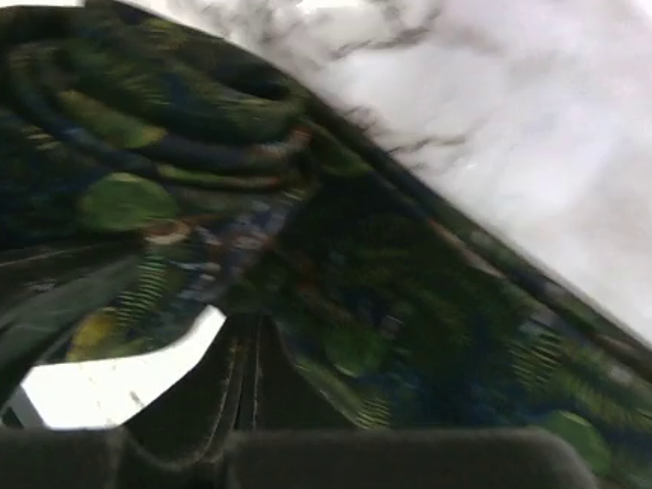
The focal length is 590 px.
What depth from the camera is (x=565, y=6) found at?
114 millimetres

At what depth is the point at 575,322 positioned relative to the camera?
128mm

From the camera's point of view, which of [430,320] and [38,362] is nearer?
[38,362]

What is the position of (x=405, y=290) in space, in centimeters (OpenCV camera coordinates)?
(1.8, 1.1, 14.2)

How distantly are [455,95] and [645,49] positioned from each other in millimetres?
35

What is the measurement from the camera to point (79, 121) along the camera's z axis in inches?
3.57

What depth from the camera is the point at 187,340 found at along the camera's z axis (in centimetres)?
19.0

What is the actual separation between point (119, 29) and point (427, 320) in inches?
3.58

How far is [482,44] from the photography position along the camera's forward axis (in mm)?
122

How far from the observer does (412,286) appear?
0.462ft

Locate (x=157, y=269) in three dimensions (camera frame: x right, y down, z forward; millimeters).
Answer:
(-34, 5, 118)

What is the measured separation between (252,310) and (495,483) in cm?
12.7

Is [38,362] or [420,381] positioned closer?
[38,362]

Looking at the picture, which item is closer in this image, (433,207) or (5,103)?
(5,103)

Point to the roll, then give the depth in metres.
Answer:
(144,107), 0.096 metres

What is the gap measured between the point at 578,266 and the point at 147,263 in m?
0.088

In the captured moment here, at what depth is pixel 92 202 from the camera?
93 mm

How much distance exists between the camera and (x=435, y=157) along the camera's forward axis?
13.4 centimetres
